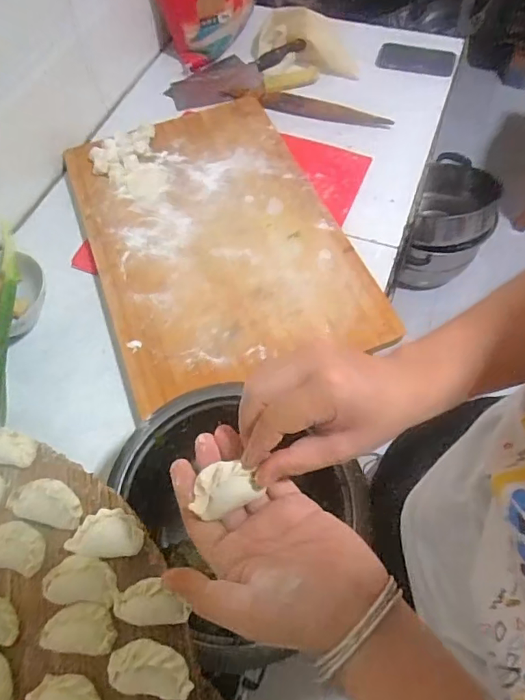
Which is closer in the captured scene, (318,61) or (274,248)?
(274,248)

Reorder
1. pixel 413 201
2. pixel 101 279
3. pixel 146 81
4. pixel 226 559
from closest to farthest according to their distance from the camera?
pixel 226 559 < pixel 101 279 < pixel 413 201 < pixel 146 81

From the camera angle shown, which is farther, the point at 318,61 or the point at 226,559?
the point at 318,61

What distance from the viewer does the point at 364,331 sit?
70.9cm

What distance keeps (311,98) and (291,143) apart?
0.123m

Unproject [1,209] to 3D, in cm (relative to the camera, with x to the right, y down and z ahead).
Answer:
(-48.3, -26.0, 91.3)

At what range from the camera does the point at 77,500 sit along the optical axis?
441 millimetres

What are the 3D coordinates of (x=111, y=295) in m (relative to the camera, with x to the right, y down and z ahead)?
(-0.222, -0.080, 0.737)

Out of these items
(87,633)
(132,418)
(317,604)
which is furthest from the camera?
(132,418)

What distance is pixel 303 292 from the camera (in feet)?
2.426

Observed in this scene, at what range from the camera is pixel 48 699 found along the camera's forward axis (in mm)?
368

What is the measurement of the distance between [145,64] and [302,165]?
1.573 ft

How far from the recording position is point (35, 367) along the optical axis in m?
0.713

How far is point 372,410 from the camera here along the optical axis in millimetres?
300

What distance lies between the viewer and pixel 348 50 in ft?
3.409

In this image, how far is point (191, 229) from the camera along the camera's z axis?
2.635ft

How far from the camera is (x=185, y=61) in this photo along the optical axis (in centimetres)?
106.5

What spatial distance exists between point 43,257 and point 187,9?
621 millimetres

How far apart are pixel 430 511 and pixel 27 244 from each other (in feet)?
2.197

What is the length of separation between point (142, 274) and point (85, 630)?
1.625ft

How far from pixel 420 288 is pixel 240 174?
3.065ft

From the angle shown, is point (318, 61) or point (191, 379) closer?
point (191, 379)

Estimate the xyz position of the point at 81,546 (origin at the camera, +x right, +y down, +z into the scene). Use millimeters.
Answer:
(-145, 158, 414)
